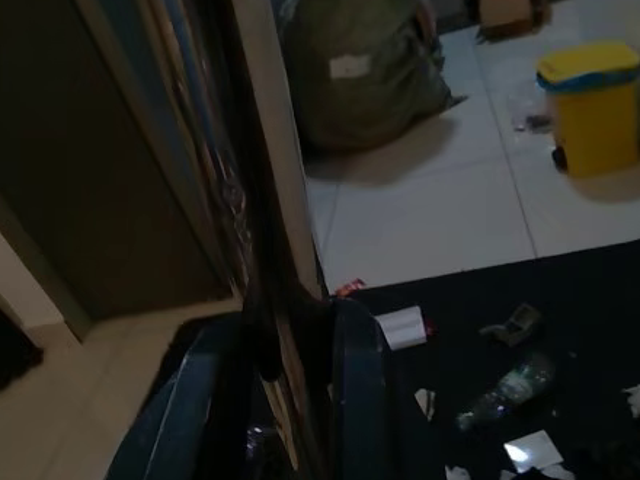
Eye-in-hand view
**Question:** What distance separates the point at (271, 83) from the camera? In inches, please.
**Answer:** Around 3.2 inches

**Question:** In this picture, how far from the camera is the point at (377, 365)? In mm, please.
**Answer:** Around 81 millimetres

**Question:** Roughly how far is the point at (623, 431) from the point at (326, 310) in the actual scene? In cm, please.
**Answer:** Around 80.5 centimetres

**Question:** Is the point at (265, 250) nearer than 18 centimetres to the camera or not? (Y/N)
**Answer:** Y

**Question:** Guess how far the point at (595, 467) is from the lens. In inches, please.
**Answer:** Around 28.0 inches

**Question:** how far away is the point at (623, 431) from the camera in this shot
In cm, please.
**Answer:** Around 75.4 centimetres

